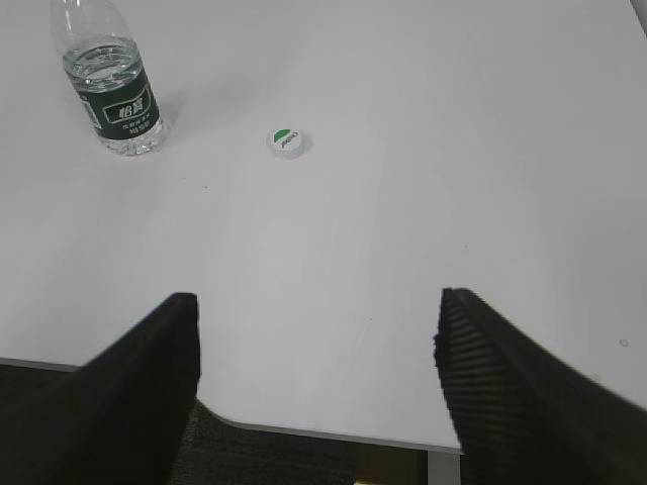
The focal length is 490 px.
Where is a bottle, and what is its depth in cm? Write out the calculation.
Pixel: (95, 45)
Edges: (74, 87), (140, 57)
Size in pixels = √((140 − 74)² + (87 − 57)²) = 72 px
Physical size ≈ 5.6 cm
Depth = focal length × physical size / size in pixels = 490 × 5.6 / 72 = 38.1 cm
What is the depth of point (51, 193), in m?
0.428
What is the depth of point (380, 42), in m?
0.560
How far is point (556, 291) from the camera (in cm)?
38.2
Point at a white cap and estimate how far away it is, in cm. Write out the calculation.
Pixel: (286, 143)
Edges: (268, 144), (304, 144)
Size in pixels = 304 − 268 = 36 px
Physical size ≈ 3.3 cm
Depth = focal length × physical size / size in pixels = 490 × 3.3 / 36 = 44.9 cm
